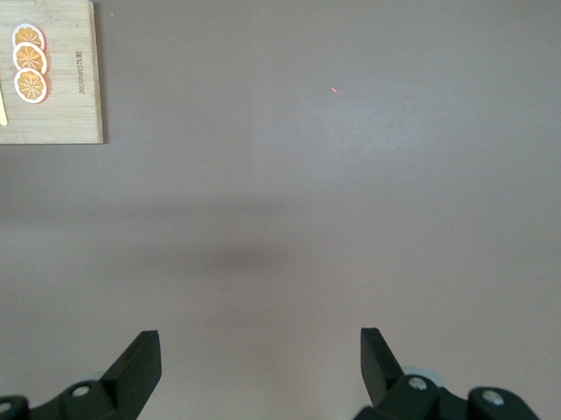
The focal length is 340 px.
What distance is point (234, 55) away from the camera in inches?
22.96

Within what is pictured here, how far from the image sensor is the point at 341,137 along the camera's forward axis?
0.591 m

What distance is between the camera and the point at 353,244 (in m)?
0.617

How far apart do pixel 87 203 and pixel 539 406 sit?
934 millimetres

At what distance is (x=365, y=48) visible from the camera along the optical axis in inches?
22.36

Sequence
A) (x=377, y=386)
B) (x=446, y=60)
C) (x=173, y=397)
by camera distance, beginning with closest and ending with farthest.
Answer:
1. (x=377, y=386)
2. (x=446, y=60)
3. (x=173, y=397)

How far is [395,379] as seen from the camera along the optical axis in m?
0.116

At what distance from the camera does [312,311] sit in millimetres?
640

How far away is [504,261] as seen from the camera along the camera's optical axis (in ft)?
1.980

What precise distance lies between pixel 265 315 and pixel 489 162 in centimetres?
48.7

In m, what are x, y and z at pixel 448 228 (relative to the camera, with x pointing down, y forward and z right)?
(0.033, 0.602, 0.299)

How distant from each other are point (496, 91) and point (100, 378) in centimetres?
66.7

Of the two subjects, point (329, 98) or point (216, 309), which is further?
point (216, 309)

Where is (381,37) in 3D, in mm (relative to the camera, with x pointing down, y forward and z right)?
(-288, 564, 168)

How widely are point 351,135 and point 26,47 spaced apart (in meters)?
0.575

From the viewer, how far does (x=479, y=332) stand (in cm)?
62.5

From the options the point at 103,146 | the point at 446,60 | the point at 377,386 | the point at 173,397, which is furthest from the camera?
the point at 173,397

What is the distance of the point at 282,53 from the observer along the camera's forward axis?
578mm

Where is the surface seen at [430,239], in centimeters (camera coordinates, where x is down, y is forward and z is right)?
(5.2, 60.7, 26.7)

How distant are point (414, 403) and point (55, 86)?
70.8 centimetres

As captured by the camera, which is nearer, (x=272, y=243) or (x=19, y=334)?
(x=272, y=243)

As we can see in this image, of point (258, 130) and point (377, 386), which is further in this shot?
point (258, 130)

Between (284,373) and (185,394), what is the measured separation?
20.6cm
